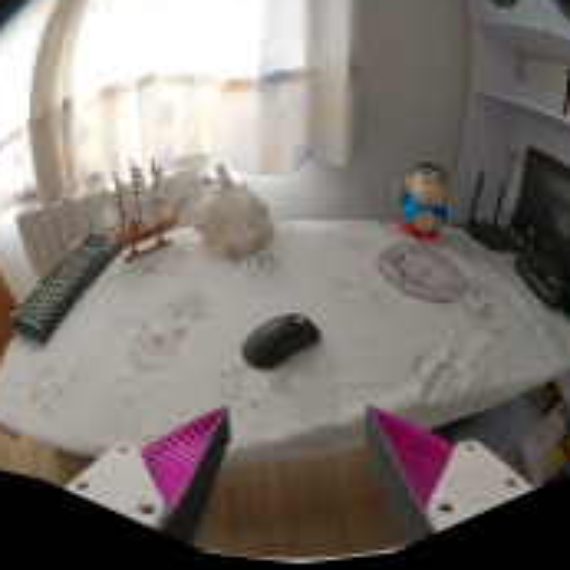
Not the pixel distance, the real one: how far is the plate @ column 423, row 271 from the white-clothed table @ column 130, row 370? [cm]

62.9 cm.

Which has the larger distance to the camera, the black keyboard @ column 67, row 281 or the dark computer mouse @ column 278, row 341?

The black keyboard.

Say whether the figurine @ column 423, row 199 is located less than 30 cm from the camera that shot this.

No.

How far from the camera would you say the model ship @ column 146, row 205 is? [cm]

59.0 cm.

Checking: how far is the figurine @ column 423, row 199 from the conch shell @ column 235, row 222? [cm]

47.2 cm.

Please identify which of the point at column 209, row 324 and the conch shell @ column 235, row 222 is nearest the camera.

The point at column 209, row 324.

